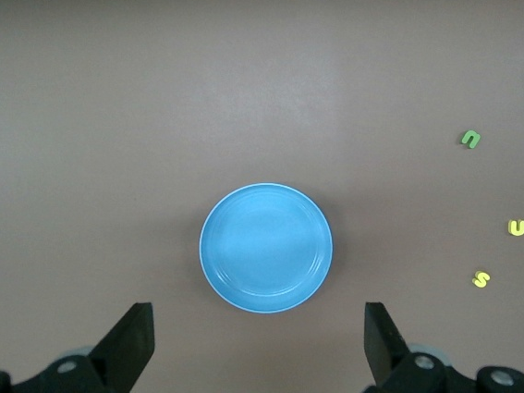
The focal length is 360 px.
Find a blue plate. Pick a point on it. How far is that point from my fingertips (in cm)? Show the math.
Where the fingertips would meet: at (260, 310), depth ≈ 16.4 cm
Blue plate: at (266, 247), depth ≈ 55.0 cm
Ahead = object depth - fingertip depth = 55.0 - 16.4 = 38.6 cm
Right of the fingertips ≈ -1.5 cm
Down from the fingertips ≈ 4.8 cm
Straight-line distance = √(ahead² + right² + down²) = √(38.6² + (-1.5)² + 4.8²) = 38.9 cm
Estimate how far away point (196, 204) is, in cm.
54.7
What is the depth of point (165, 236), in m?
0.549
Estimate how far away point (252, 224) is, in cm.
54.6
